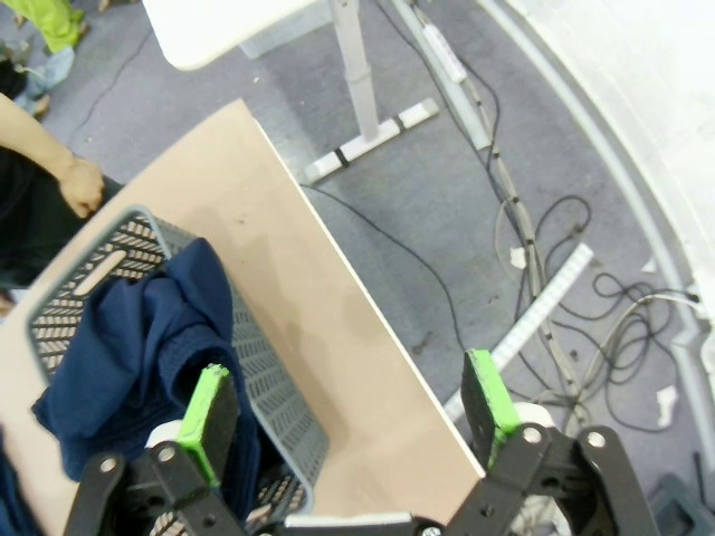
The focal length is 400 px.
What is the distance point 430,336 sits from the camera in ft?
4.162

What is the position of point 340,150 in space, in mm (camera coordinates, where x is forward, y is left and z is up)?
(1301, 54, 423)

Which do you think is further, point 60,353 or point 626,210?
point 626,210

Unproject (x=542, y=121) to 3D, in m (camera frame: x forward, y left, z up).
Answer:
(1.255, -0.650, 0.552)

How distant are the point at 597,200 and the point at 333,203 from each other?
909 millimetres

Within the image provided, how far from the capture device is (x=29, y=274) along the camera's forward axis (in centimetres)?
62.0

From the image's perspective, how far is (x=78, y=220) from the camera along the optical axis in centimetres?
65.0

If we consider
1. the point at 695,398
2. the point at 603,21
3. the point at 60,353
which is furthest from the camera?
the point at 695,398

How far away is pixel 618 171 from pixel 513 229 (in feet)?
1.555

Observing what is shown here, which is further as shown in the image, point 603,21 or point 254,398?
point 603,21

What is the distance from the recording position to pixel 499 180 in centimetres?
126.5

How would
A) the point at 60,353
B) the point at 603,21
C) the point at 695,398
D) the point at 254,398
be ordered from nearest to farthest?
the point at 254,398, the point at 60,353, the point at 603,21, the point at 695,398

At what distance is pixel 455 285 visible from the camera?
126.8 cm

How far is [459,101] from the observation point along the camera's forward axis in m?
1.291

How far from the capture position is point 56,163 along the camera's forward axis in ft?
1.736

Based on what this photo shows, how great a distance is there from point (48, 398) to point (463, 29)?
161.7cm

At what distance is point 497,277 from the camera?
1.252m

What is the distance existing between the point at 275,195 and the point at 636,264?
1.300 m

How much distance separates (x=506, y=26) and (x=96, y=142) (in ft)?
5.809

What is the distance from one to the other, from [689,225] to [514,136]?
0.682 meters

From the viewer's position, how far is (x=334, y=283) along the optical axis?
0.420 meters

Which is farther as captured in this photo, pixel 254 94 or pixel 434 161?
pixel 254 94

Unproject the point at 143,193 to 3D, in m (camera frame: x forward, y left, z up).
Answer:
(0.456, 0.267, 0.106)
